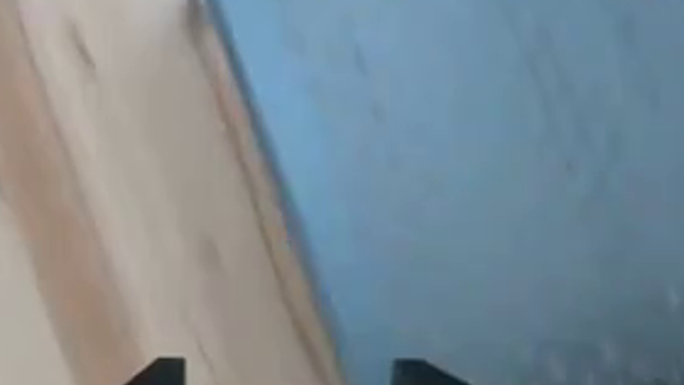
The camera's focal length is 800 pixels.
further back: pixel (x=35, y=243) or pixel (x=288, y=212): pixel (x=35, y=243)
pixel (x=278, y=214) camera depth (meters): 0.391
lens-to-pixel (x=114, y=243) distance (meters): 0.377
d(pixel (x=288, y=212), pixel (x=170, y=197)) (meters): 0.158
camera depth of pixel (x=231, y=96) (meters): 0.394
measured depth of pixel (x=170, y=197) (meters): 0.384
